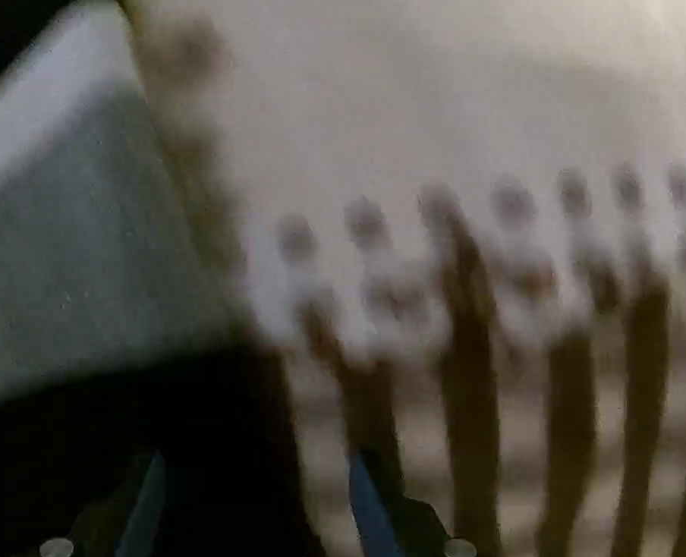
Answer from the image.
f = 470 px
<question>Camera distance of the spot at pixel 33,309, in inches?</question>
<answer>4.7 inches.</answer>
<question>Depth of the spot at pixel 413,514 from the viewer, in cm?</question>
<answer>9.0 centimetres.</answer>
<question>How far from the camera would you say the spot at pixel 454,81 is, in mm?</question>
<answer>103 millimetres.</answer>
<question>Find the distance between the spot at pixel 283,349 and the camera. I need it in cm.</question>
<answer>11.6 centimetres.</answer>
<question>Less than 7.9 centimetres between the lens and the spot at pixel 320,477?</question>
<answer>No.</answer>
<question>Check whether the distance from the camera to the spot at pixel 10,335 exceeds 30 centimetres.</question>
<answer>No.</answer>
